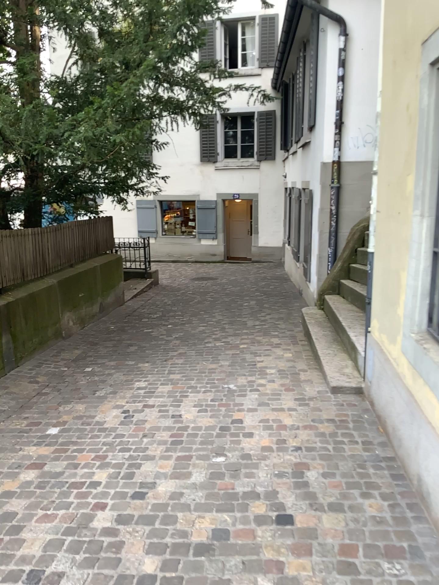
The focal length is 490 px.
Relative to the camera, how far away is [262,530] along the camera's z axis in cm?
232

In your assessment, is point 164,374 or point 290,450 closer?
point 290,450

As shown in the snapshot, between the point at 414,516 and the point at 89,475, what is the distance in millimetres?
1805

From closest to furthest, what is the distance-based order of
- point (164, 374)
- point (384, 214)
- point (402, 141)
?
point (402, 141), point (384, 214), point (164, 374)

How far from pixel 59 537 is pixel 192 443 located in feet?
3.60

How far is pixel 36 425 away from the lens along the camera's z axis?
367 cm

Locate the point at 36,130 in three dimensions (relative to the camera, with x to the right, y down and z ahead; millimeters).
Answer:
(-1514, -1297, 4055)

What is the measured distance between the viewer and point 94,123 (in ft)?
14.0

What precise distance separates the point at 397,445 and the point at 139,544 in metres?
1.53

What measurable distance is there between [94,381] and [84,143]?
219 cm

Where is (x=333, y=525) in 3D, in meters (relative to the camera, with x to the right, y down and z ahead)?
(0.55, 1.14, 2.32)

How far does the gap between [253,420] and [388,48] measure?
271cm

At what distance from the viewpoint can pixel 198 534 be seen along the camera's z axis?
2.33 metres

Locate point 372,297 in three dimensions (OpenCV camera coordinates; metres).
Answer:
(1.10, 0.08, 3.49)

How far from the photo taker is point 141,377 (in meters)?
4.62

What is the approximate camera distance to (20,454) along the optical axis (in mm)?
3211

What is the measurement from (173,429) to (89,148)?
8.80 ft

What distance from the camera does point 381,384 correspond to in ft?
10.7

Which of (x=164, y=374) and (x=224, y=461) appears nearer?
(x=224, y=461)

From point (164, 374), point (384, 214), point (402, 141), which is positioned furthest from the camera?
point (164, 374)

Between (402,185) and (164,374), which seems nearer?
(402,185)

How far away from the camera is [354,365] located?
14.7 ft

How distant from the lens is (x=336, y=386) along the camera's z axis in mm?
4059
